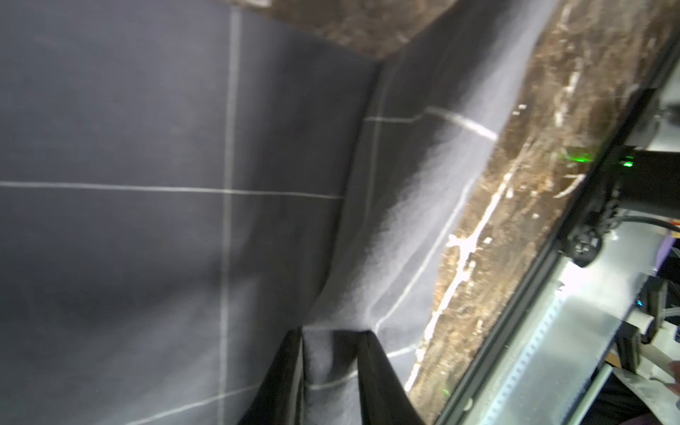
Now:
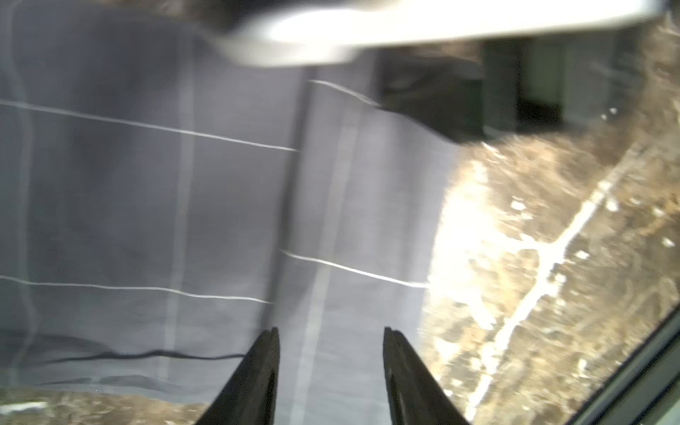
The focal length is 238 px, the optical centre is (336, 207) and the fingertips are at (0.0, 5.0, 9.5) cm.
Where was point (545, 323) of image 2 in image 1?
[460, 304]
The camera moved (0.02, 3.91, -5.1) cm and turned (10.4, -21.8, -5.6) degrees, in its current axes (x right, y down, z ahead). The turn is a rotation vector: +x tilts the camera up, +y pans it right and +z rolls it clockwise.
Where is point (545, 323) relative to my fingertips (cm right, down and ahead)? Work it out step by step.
Same point in image 1: (460, 304)
Lens distortion: small
Without the rotation = (460, 304) rotated by (-10.4, 21.8, 5.6) degrees = (624, 435)
Shift in y = 435 - 323 = 112 px
Pixels from centre = 435 - 207 = 228 px
Depth = (focal length * move down - pixels from centre * move ahead) / shift = (238 * 3.91 - 228 * (-5.1)) / 112 = (930.58 - (-1162.8)) / 112 = 2093.38 / 112 = 18.7 cm
Right of the camera ~ 16.5 cm
Down from the camera ~ 8.5 cm
Offset = (right, down, depth) - fingertips = (16.5, 8.5, 18.7) - (0.0, 5.0, 9.5) = (16.5, 3.5, 9.2) cm
Between the fingers? no
